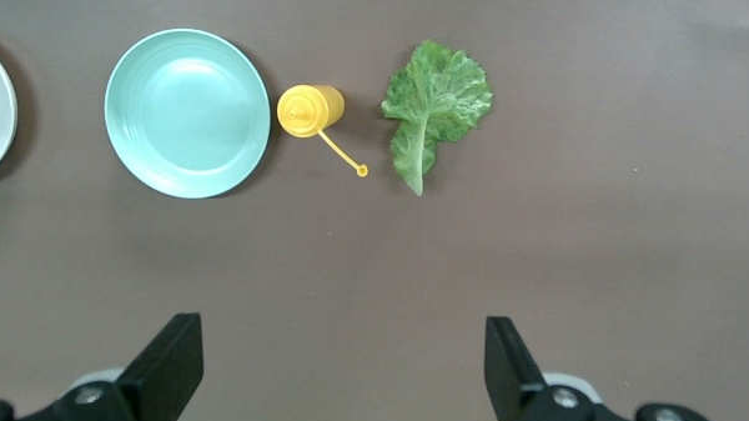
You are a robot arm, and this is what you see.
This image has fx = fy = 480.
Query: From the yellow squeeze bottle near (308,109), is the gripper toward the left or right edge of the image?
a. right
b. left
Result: a. right
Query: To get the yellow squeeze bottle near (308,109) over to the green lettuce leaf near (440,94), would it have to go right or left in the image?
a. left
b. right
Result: b. right
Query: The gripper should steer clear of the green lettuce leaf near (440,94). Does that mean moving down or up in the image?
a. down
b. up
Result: a. down
